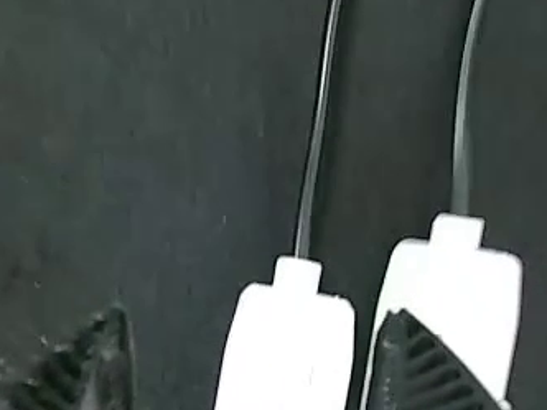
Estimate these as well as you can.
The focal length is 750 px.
Q: How far from the camera would you say the spot at pixel column 191, row 405 is?
A: 18.4 centimetres
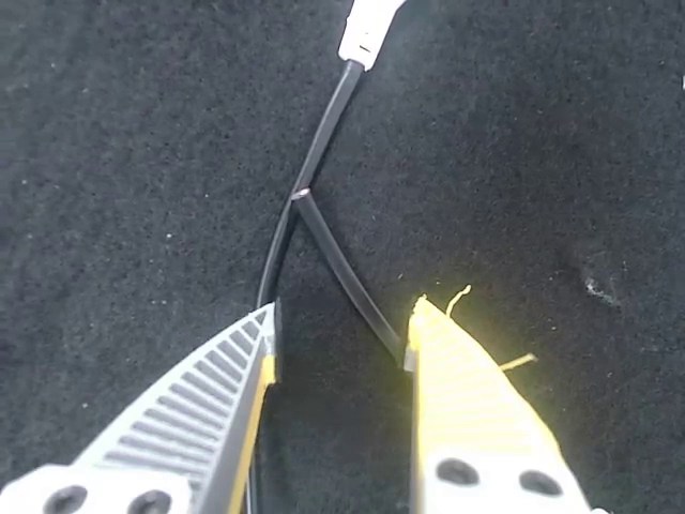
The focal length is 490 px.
Q: How far from the camera would you say the spot at pixel column 170, row 116 is?
A: 12.4 centimetres
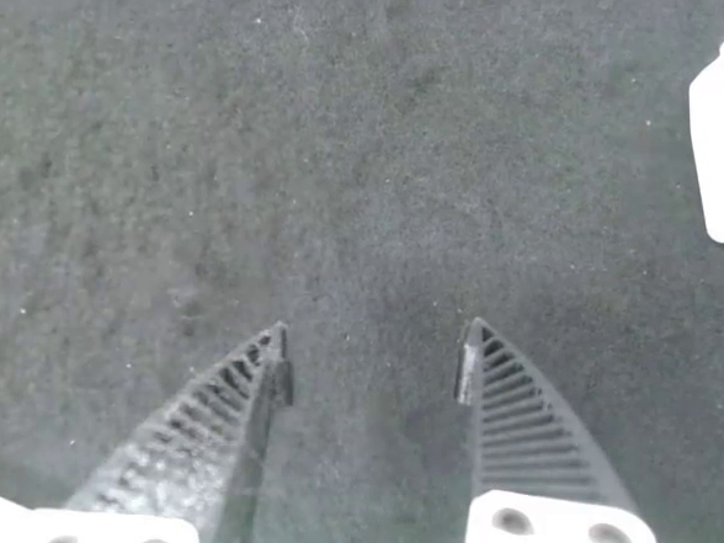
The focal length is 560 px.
Q: How far from the camera would you say the spot at pixel column 5, row 506 is?
A: 15.3 centimetres
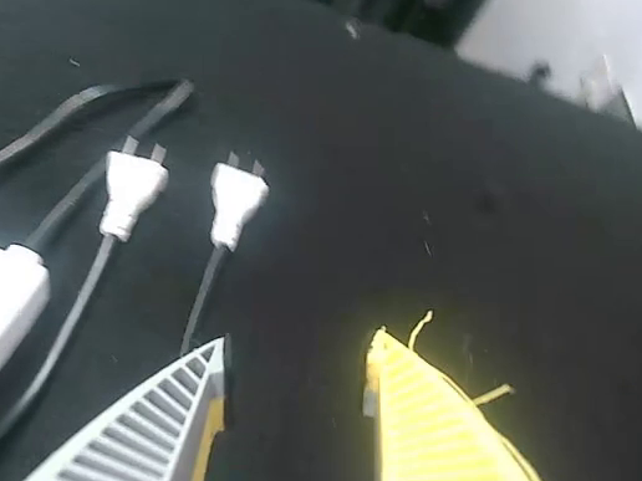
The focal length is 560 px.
Q: How far from the camera would you say the spot at pixel column 223, row 96 is?
A: 30.3 centimetres
